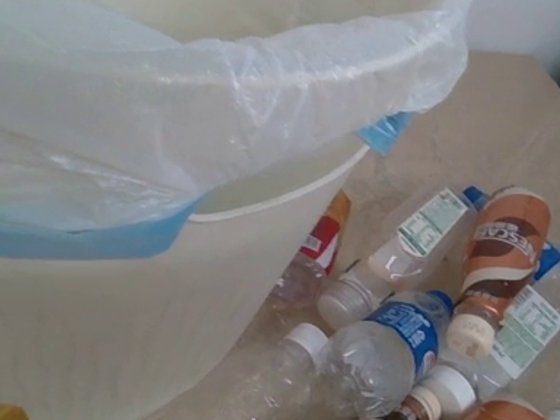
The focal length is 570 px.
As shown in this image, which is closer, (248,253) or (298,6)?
(248,253)

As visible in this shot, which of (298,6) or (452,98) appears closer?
(298,6)

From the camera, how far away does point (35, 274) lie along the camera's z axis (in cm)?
17.2

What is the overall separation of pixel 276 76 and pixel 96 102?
0.039m

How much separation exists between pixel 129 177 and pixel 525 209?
1.338 feet

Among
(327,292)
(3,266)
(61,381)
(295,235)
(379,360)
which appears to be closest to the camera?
(3,266)

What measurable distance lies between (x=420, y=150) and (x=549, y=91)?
12.12 inches

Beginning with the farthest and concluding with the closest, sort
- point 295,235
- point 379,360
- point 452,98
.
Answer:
point 452,98
point 379,360
point 295,235

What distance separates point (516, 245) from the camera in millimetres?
434

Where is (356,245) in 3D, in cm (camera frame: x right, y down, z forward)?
(6.9, 3.2, 50.7)

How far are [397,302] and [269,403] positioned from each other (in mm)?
117

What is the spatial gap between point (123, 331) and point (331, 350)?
0.177 meters

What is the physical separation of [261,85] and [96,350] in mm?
150

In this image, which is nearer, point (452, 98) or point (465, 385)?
point (465, 385)

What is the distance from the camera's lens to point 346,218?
0.469 meters

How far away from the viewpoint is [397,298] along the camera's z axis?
42.9 cm

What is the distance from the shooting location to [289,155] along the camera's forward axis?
0.149 metres

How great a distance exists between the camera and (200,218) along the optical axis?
0.166 metres

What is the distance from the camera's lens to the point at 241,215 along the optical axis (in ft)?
0.579

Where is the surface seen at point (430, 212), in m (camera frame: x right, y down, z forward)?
(0.126, 0.002, 0.468)

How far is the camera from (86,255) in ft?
0.516

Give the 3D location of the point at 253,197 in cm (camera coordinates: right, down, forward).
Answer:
(-0.8, -0.4, 18.0)

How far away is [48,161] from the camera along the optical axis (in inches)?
4.96
